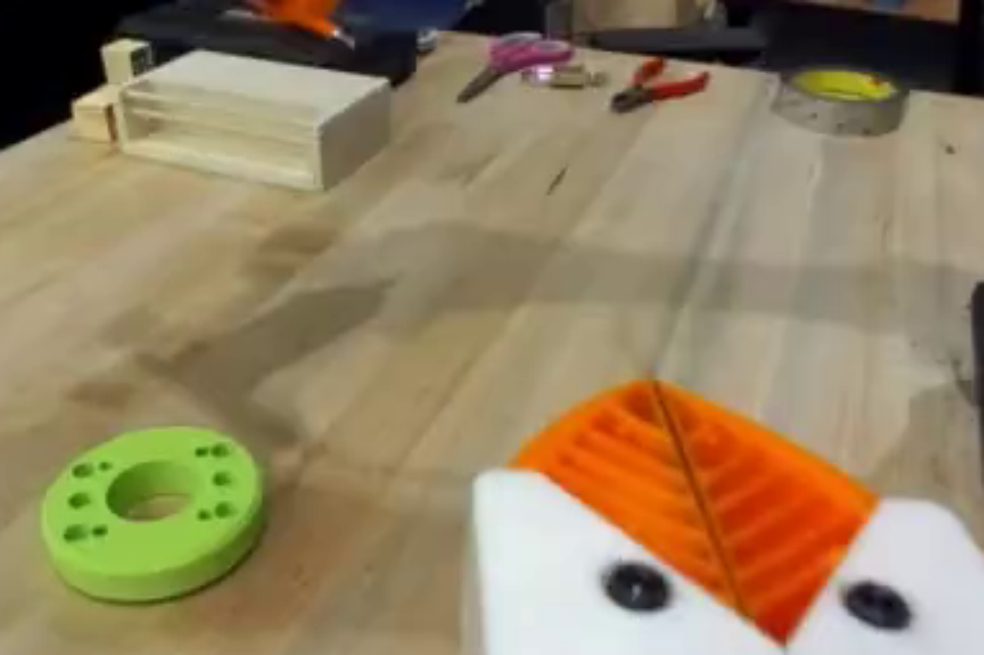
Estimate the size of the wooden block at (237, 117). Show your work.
Actual size ≈ 21.3 cm
Edge pixels: (118, 100), (387, 140)
Apparent size = √((387 − 118)² + (140 − 100)²) = 272 px
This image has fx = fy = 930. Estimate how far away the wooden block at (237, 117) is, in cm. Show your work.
Distance = focal length × actual size / apparent size = 930 × 21.3 / 272 = 72.8 cm
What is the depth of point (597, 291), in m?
0.562
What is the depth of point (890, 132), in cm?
78.2
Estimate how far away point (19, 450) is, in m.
0.439
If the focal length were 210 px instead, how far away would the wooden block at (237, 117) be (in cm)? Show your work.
Distance = focal length × actual size / apparent size = 210 × 21.3 / 272 = 16.4 cm
